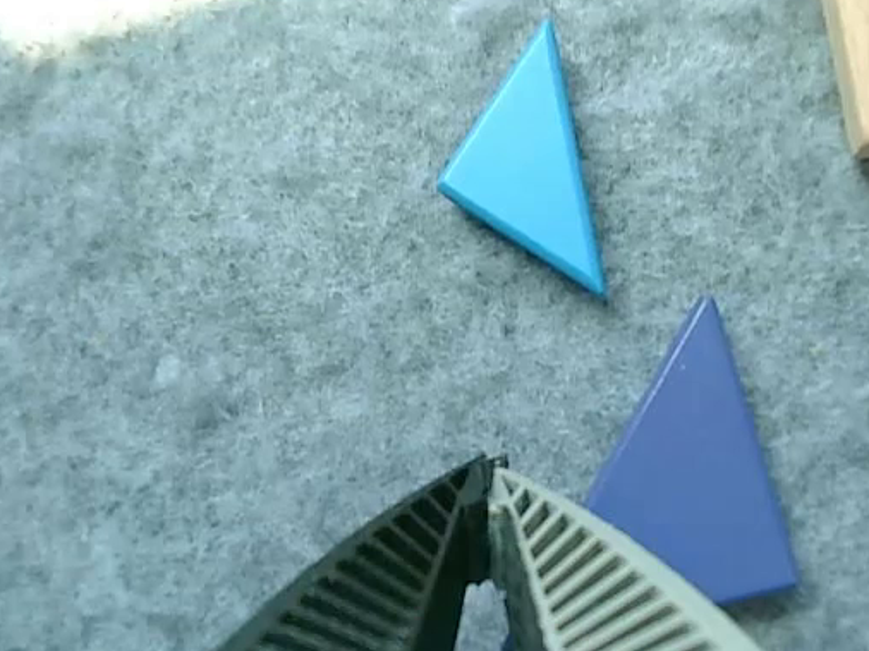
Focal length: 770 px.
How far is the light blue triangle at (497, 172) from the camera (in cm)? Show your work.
Physical size ≈ 2.4 cm
Edges: (439, 184), (579, 157)
Apparent size = √((579 − 439)² + (184 − 157)²) = 143 px
Distance from the camera = focal length × physical size ÷ apparent size = 770 × 2.4 ÷ 143 = 12.9 cm
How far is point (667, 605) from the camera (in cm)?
8.8
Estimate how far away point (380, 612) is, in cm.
9.0
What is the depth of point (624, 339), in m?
0.132
